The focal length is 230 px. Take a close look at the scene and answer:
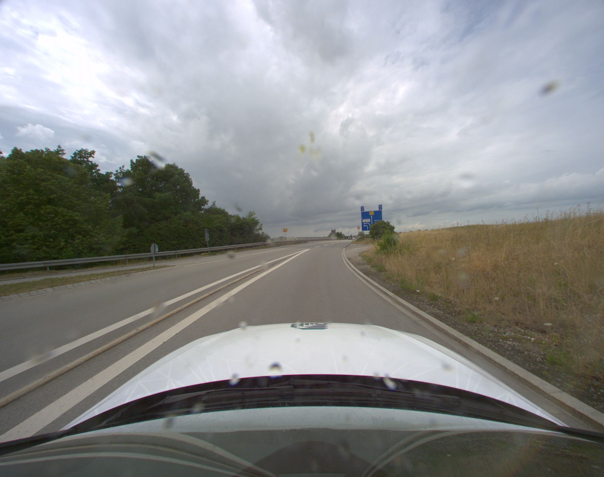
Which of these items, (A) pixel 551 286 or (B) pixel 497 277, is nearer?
(A) pixel 551 286

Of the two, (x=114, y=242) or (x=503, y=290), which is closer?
(x=503, y=290)

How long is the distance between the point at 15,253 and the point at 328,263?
1810 cm

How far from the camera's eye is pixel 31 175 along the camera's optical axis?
48.2ft

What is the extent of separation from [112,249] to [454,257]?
77.0 feet

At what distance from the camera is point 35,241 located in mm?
13972

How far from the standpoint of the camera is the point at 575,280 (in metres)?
3.82

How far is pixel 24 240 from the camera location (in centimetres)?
1351

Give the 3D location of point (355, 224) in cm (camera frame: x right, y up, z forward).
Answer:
(886, 234, 4094)

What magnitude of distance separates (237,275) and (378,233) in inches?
995

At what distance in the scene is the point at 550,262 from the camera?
4327mm

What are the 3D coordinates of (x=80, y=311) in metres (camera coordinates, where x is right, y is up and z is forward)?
(-5.13, -1.67, 5.14)

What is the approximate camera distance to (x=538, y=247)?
18.4ft

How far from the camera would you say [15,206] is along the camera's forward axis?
1406 cm

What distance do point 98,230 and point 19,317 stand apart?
15650 millimetres

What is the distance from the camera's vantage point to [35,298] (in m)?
6.35

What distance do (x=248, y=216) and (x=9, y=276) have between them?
2677cm

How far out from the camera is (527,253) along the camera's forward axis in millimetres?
5104

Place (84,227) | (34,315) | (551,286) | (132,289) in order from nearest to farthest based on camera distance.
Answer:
(551,286) < (34,315) < (132,289) < (84,227)

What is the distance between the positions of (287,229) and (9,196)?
105ft

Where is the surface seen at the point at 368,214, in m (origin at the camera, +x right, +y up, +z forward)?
(11.10, 3.95, 40.21)

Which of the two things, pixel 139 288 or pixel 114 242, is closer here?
pixel 139 288

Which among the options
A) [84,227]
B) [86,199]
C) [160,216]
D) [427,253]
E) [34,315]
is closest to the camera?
[34,315]
